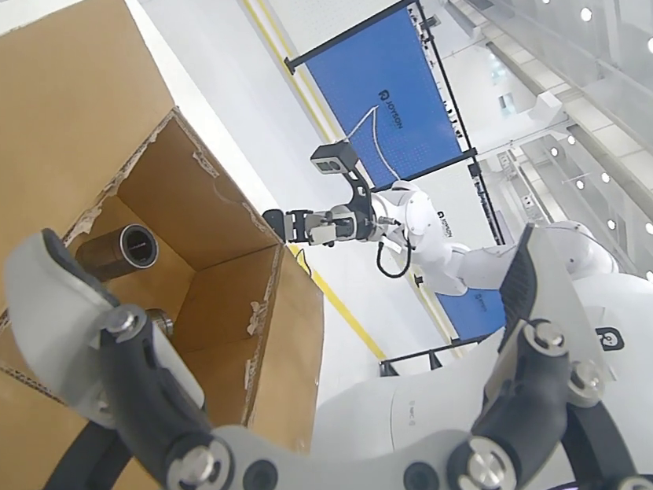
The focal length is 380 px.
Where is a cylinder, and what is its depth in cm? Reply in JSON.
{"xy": [130, 249], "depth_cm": 42.5}
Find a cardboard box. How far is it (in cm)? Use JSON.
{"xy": [56, 125], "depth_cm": 24.5}
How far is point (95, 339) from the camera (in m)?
0.08
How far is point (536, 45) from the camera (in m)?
6.73
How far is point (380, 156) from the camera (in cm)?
348.2
